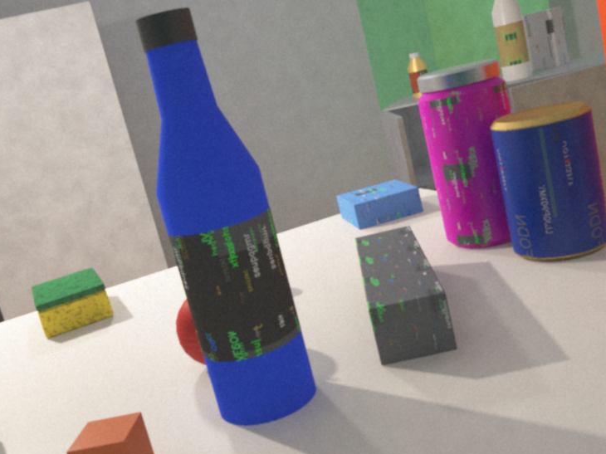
In camera coordinates, the can at (x=552, y=182) has a depth of 53.0 cm.
The distance between the lens and the jar at (x=466, y=150) is 60.0 cm.
Between the box at (x=403, y=297) and pixel (x=394, y=163), the nearer to the camera turns out to be the box at (x=403, y=297).
A straight line from the box at (x=403, y=297) to the jar at (x=466, y=150) would be 20.3 cm long.
Between pixel (x=552, y=218) and pixel (x=359, y=389), the nearer to the camera turns out to be pixel (x=359, y=389).
The bottle at (x=223, y=236) lies at roughly 38.7 cm from the camera.
